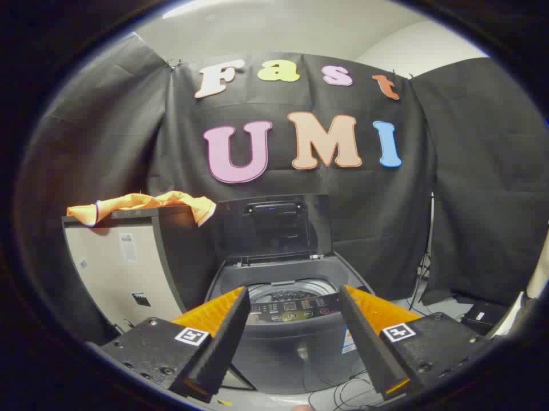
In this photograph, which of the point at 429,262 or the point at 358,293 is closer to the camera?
the point at 358,293

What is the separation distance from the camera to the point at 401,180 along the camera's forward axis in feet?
2.602

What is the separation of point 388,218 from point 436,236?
453mm

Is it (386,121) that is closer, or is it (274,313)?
(274,313)

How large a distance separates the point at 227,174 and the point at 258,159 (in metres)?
0.148

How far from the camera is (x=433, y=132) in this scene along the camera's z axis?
0.752 meters

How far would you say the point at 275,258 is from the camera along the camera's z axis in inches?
22.70

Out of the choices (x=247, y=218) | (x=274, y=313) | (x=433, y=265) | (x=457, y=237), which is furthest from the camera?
(x=433, y=265)

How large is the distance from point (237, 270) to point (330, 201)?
51.0 centimetres

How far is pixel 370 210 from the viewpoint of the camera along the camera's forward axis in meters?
0.799

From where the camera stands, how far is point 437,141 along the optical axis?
0.742m

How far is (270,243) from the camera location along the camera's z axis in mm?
578

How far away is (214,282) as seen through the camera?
0.429 metres

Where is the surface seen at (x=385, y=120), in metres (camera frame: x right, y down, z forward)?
(0.582, -0.544, 0.788)

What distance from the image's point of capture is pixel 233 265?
1.814 feet

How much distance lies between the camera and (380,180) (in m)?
0.798

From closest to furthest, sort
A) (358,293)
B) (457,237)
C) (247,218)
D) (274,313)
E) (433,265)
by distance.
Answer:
(358,293)
(274,313)
(247,218)
(457,237)
(433,265)

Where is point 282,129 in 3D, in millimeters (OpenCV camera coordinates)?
(25, -387, 766)

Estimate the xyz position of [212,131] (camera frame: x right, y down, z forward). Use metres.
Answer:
(-0.290, -0.387, 0.761)

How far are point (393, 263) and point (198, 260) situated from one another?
94.2 centimetres

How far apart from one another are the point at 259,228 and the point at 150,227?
0.357 meters

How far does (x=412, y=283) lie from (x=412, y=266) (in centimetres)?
18.7

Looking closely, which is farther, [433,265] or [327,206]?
[433,265]
